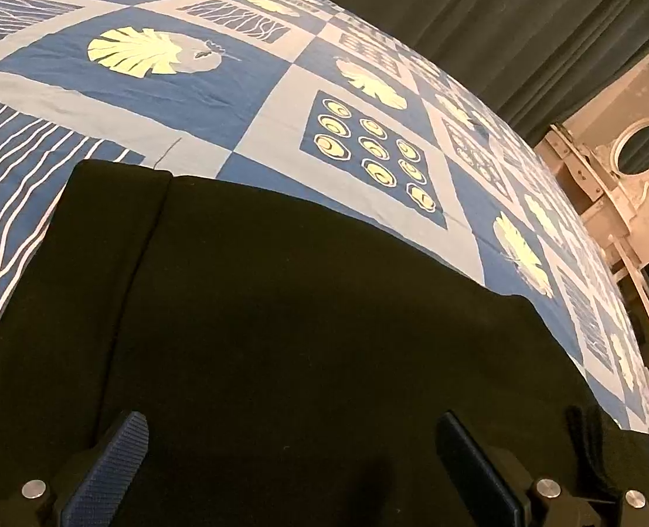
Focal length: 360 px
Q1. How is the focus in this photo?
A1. The photo is a little soft, but the main shapes and patterns are clear.

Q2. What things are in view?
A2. A dark piece of fabric, a blue and white patterned bedspread with yellow motifs, a dark curtain, light wooden furniture and the gripper's fingers are in view.

Q3. I'd like to know which is nearer the camera: pixel (561, 138) or the blue patterned bedspread at pixel (55, 95).
A3. The blue patterned bedspread at pixel (55, 95).

Q4. How far away from the viewer does pixel (167, 80) sit? Use cm.
A4. 23.7cm.

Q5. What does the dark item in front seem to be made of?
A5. Dark woven or knit fabric

